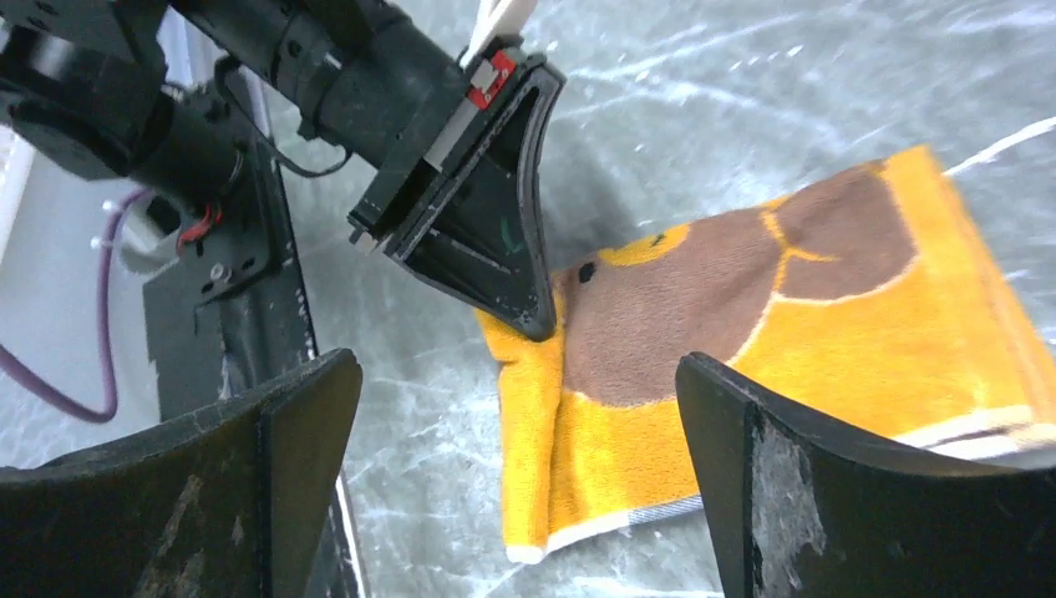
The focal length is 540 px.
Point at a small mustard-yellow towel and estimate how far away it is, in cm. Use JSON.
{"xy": [833, 287], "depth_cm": 22.9}
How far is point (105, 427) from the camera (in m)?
0.36
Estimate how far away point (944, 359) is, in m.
0.21
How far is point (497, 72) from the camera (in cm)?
18.5
